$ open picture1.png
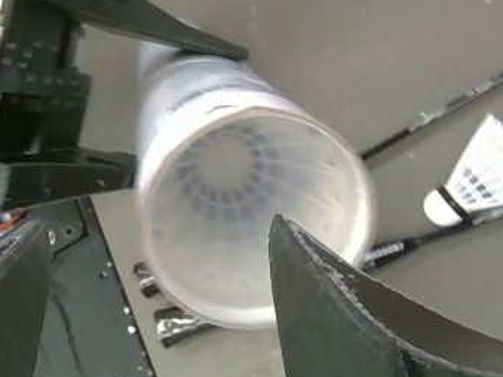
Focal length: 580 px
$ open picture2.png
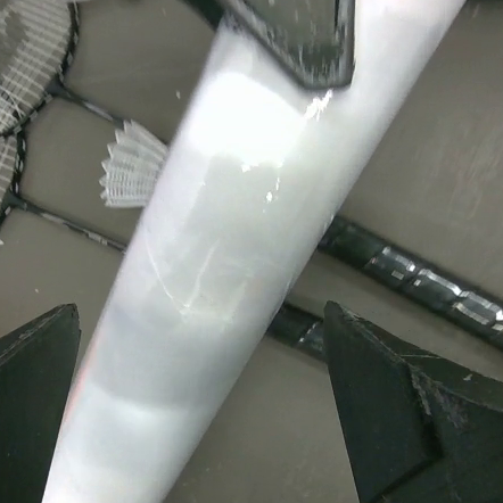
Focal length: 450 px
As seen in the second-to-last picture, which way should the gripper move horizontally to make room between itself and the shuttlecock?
left
